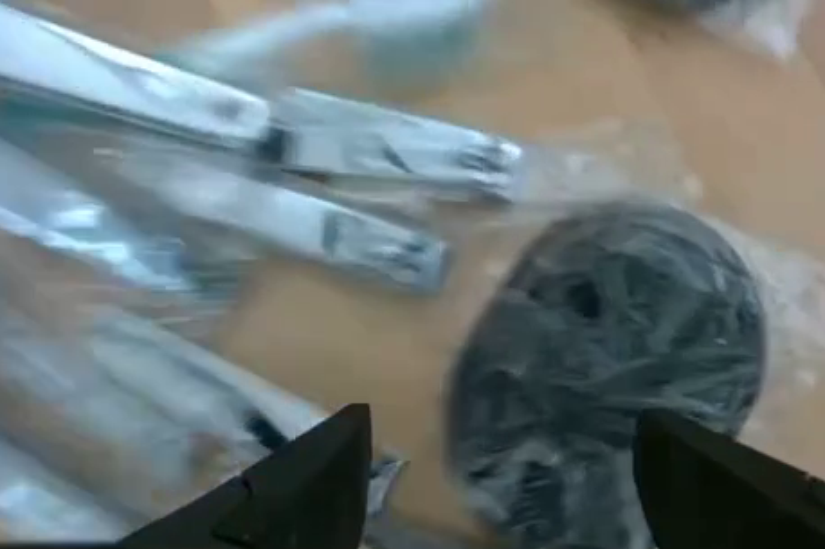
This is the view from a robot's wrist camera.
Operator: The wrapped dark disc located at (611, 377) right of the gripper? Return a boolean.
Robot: True
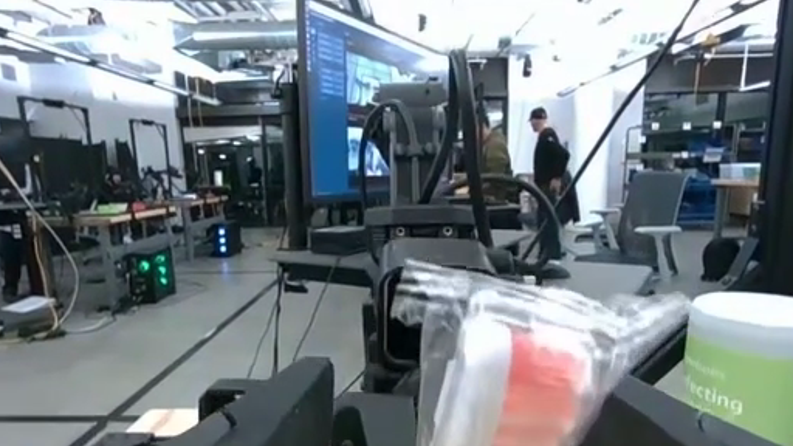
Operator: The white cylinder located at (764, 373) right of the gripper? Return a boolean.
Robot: True
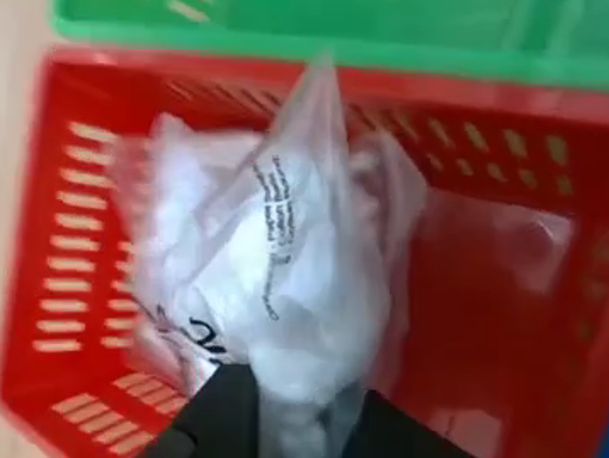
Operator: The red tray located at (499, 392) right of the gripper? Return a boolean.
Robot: True
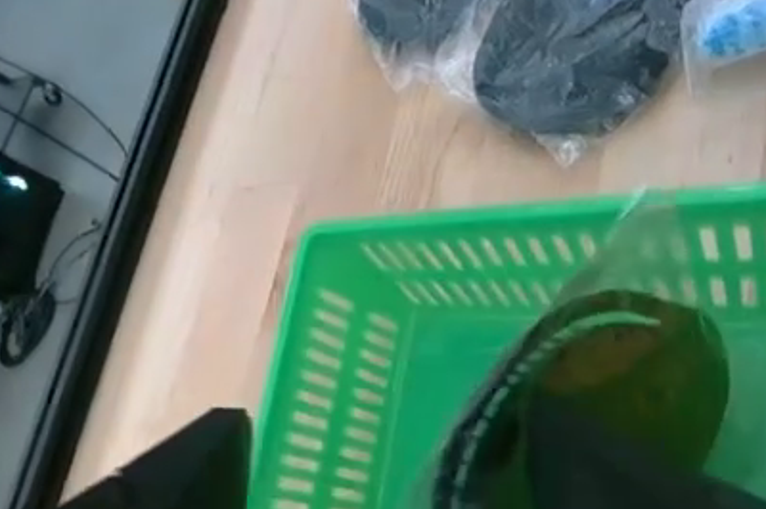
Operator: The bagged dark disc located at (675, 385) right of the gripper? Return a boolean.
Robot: True
